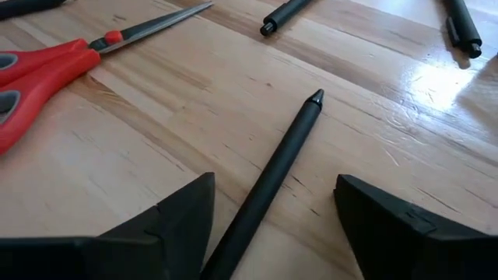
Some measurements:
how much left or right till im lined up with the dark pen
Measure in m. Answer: 0.003m left
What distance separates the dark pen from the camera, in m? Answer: 0.111m
